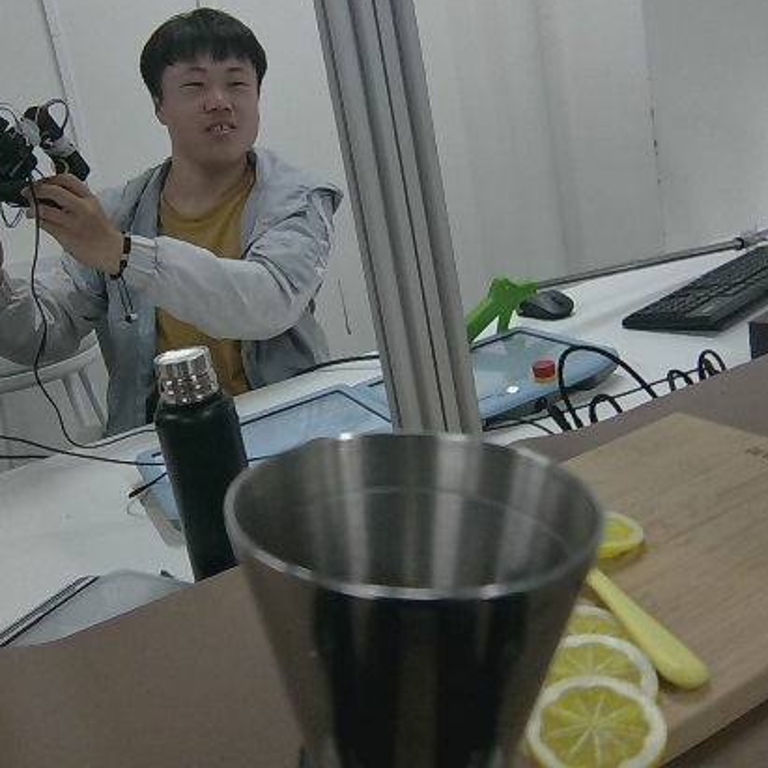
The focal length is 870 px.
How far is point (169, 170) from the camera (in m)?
1.527
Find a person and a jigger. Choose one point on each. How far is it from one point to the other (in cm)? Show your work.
Person: at (200, 271), depth: about 123.8 cm
Jigger: at (413, 610), depth: about 14.6 cm
Difference in the image plane: about 23.3 cm
Depth difference = 123.8 - 14.6 = 109.2 cm
Distance = sqrt(difference in the image plane^2 + depth difference^2) = sqrt(23.3^2 + 109.2^2) = 111.7 cm
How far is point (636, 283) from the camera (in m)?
1.550
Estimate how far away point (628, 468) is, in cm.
61.4
